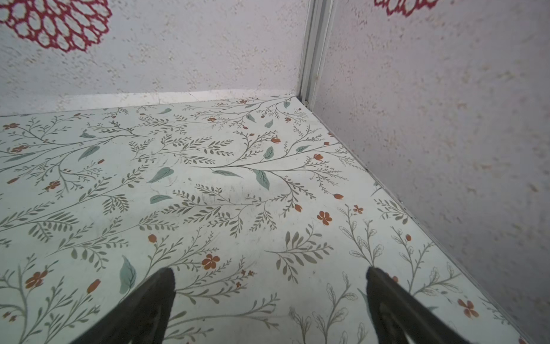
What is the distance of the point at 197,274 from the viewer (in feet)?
0.579

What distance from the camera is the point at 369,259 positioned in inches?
7.90

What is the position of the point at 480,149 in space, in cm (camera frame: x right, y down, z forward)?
(22.3, -2.3, 22.1)

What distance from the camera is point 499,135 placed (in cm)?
20.5

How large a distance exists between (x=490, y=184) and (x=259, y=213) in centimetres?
25.0

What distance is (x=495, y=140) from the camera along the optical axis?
8.20 inches

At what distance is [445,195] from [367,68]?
0.716 ft

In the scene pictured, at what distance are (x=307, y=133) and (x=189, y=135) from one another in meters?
0.201

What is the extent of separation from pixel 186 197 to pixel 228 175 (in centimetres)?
5.8

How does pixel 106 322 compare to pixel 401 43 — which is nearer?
pixel 106 322

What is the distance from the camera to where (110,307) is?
0.154 metres

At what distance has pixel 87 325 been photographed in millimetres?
145

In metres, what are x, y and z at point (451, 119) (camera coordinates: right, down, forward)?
(0.211, -0.059, 0.240)

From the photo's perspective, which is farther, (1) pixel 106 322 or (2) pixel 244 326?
(2) pixel 244 326

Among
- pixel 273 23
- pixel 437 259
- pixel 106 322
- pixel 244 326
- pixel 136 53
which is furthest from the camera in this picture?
pixel 273 23

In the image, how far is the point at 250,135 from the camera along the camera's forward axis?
13.22 inches

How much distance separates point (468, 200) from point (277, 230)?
0.742ft

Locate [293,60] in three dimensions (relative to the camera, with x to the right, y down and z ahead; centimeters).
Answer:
(4.3, -25.1, 47.2)

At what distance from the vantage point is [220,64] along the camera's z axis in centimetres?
42.5

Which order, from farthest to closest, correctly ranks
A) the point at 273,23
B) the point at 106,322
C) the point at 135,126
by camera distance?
the point at 273,23 > the point at 135,126 > the point at 106,322

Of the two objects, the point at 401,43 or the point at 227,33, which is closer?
the point at 401,43

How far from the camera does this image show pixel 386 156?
0.334 m

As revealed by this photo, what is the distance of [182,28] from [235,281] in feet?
1.366
